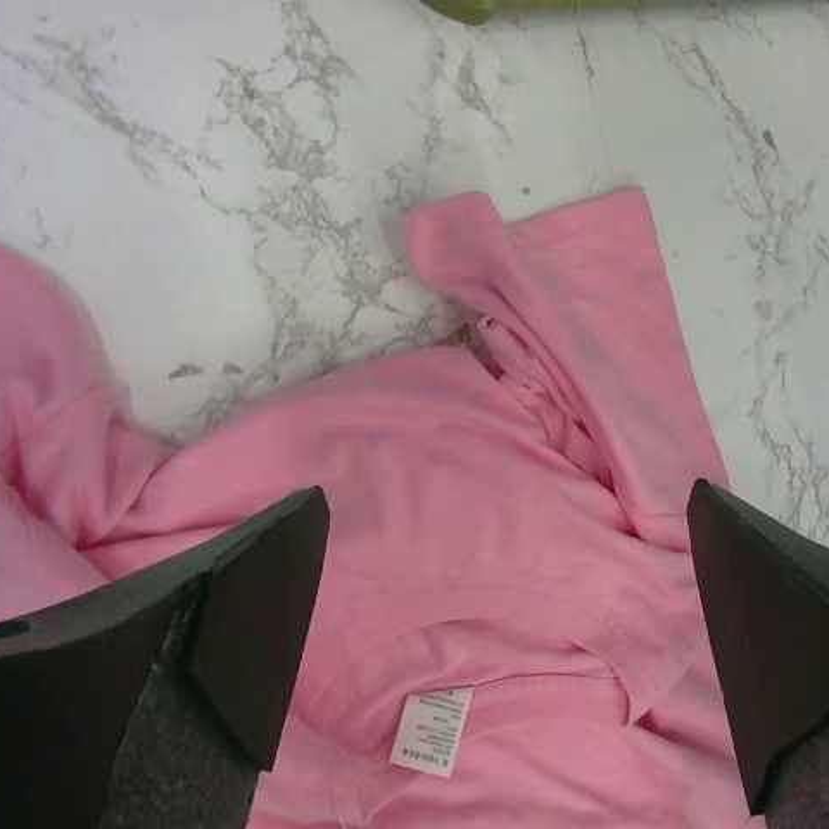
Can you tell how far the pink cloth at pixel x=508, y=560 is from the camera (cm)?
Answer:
33.0 centimeters
